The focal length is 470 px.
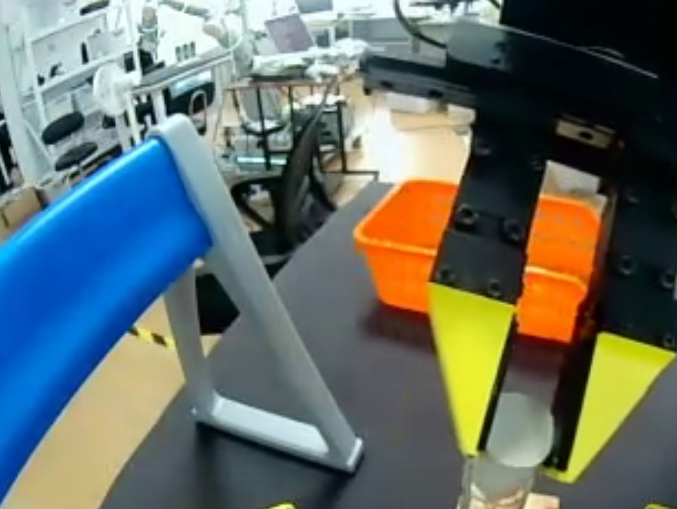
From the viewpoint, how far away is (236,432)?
1.274 feet

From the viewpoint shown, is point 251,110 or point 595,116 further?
point 251,110

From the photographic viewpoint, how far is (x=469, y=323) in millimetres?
98

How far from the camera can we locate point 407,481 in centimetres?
32.9

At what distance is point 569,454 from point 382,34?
18.254 feet

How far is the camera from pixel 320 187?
1367 millimetres

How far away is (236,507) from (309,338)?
0.646 ft

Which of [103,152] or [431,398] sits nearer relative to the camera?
[431,398]

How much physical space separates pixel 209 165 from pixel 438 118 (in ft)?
11.448

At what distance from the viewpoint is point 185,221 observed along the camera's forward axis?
244 mm

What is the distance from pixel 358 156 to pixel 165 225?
2.837 meters

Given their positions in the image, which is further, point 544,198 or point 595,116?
point 544,198

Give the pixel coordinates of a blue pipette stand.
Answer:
[23,363]

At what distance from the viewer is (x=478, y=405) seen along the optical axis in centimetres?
9.5

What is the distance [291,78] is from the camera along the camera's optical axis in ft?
5.931

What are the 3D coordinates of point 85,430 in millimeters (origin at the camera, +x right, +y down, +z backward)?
(-952, 553, -1444)

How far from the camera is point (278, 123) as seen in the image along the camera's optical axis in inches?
104.75

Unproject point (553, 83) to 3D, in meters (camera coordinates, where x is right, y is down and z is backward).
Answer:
(0.054, -0.048, -0.111)
